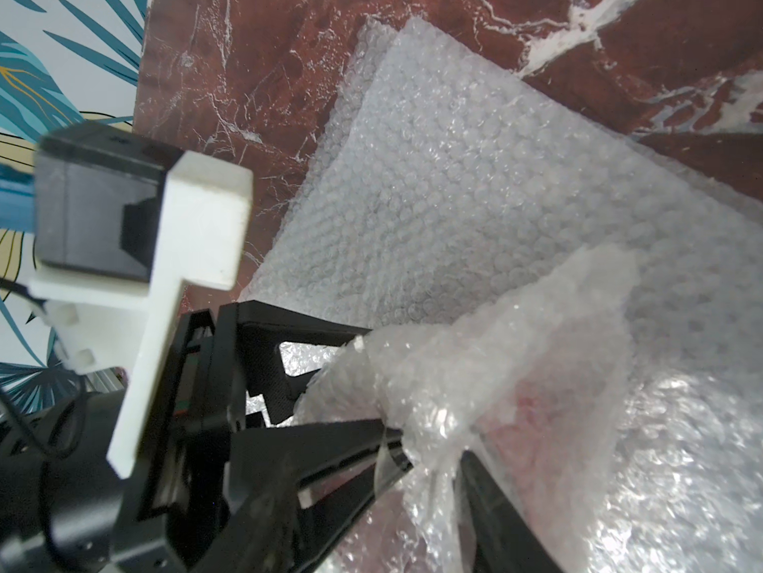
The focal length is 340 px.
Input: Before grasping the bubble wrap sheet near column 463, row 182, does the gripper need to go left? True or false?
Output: False.
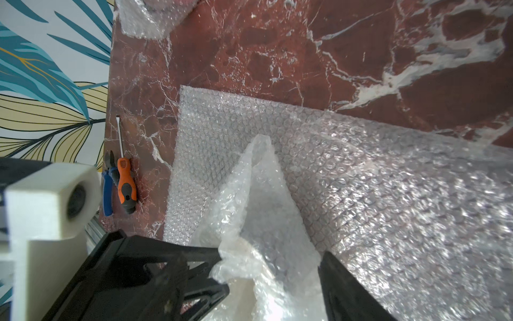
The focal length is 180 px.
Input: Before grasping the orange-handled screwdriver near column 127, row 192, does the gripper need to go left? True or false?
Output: True.
